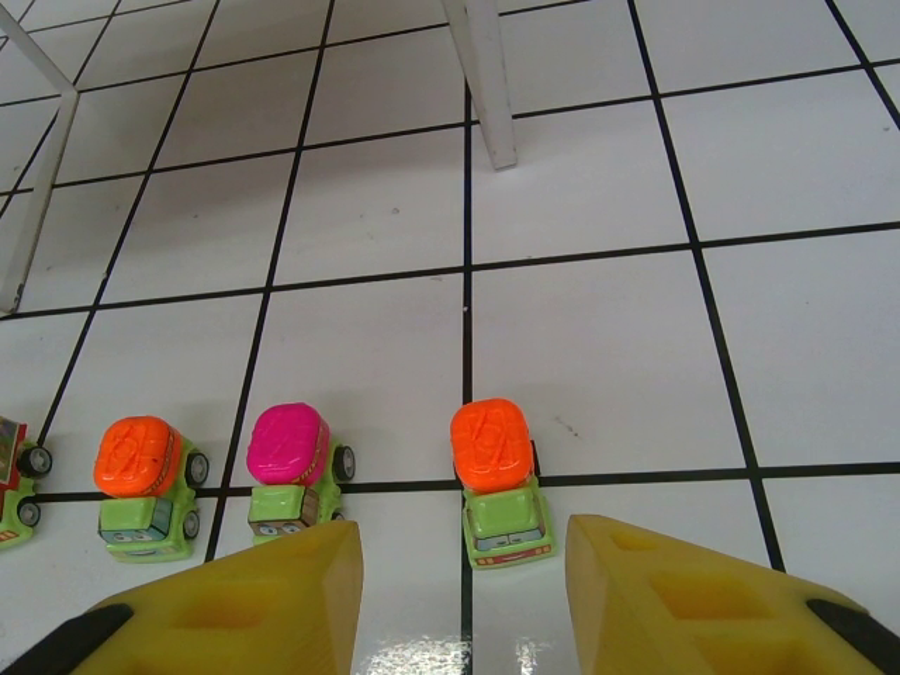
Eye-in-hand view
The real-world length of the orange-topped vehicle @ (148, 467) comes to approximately 5.5 centimeters.
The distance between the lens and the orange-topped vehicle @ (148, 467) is 19.8 centimeters.
